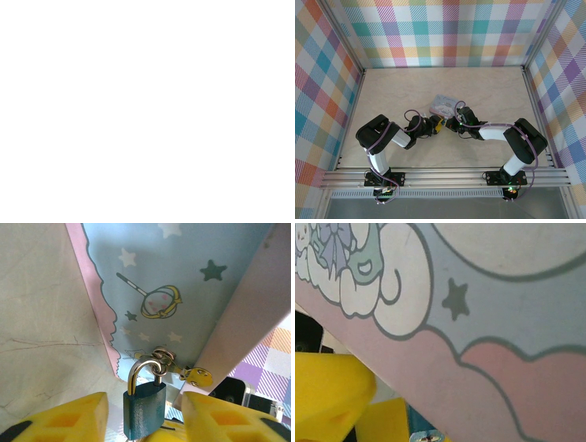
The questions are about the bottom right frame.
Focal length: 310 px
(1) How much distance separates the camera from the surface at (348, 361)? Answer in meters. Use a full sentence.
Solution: Seen from the camera, the surface at (348, 361) lies at a depth of 0.096 meters.
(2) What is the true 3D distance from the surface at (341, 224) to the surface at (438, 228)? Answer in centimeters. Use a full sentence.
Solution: distance from the surface at (341, 224) to the surface at (438, 228) is roughly 3.6 centimeters
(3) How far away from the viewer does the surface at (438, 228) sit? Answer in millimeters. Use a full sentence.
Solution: From where the picture was taken, the surface at (438, 228) is about 46 millimeters away.
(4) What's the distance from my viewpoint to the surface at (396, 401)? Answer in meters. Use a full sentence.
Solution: Measured from the camera, the surface at (396, 401) is 0.139 meters away.
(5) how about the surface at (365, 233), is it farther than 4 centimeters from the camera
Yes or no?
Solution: yes
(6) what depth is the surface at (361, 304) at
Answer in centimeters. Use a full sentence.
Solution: The surface at (361, 304) lies at roughly 6.7 centimeters from the camera.
